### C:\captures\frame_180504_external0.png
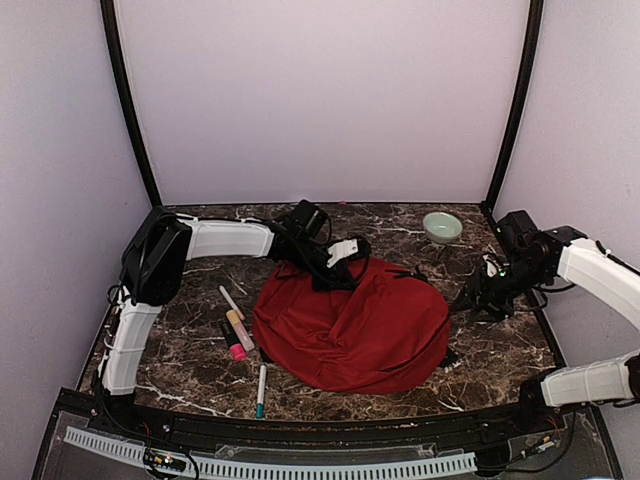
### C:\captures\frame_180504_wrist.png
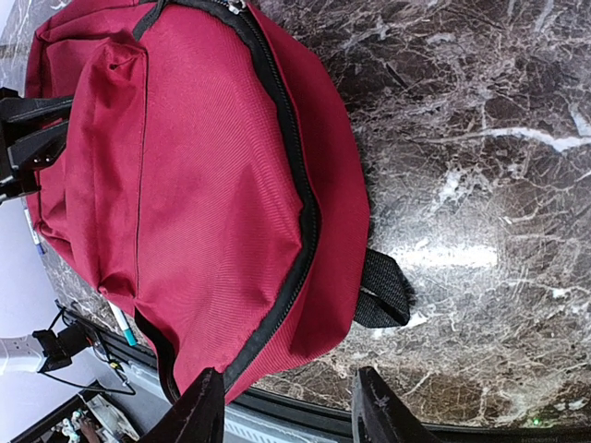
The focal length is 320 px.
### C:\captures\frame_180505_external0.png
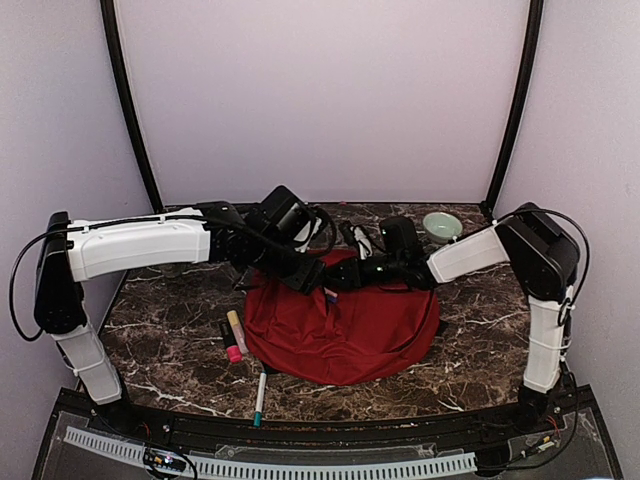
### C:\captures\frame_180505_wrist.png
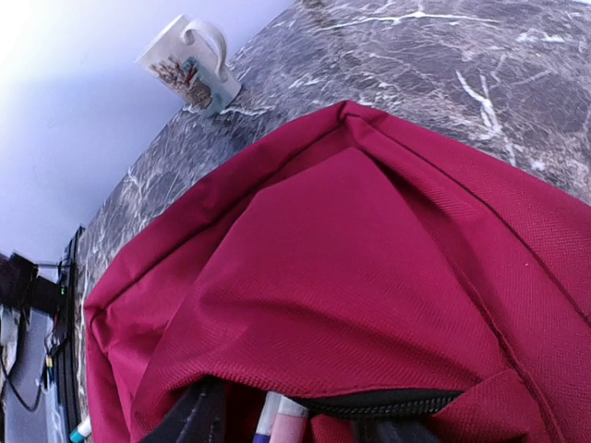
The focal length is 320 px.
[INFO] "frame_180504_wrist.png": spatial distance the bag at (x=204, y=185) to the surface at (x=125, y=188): 4.3 in
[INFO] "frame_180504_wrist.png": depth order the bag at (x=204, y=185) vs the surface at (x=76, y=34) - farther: the surface at (x=76, y=34)
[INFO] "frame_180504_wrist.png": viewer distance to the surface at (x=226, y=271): 5.2 in
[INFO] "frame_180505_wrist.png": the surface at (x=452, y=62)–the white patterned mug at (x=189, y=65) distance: 12.1 in
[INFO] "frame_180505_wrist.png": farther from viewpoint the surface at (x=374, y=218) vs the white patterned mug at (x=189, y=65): the white patterned mug at (x=189, y=65)
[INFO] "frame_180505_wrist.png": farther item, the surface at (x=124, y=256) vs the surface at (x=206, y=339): the surface at (x=124, y=256)
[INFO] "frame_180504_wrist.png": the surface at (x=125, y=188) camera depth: 9.4 in
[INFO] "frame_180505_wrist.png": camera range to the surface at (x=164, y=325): 8.3 in
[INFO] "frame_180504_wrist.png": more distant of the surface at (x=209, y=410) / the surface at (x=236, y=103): the surface at (x=236, y=103)
